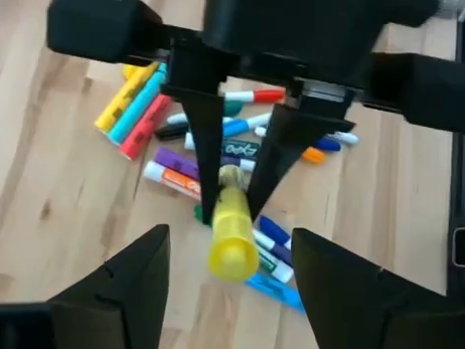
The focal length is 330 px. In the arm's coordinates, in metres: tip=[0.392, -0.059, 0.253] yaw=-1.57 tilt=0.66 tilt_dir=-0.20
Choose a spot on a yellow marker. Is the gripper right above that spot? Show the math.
Yellow marker: at (123, 99)
Spot straight below the gripper: (231, 242)
Gap right in the picture: about -0.068 m
Gap up in the picture: about 0.173 m
Picture right, in the arm's axes = (cos(yaw), sin(yaw)) = (cos(-1.57), sin(-1.57)) = (0.001, -1.000)
Picture up, in the arm's axes = (-sin(yaw), cos(yaw)) = (1.000, 0.001)
Move = gap right * picture right + gap up * picture up = -0.068 * (0.001, -1.000) + 0.173 * (1.000, 0.001) = (0.173, 0.068) m
Target = tip + move = (0.392, -0.059) + (0.173, 0.068) = (0.565, 0.009) m
Length of the move = sqrt(0.173^2 + 0.068^2) = 0.186 m
Lined up (within 0.02 m)? 0.186 >= 0.02, so no
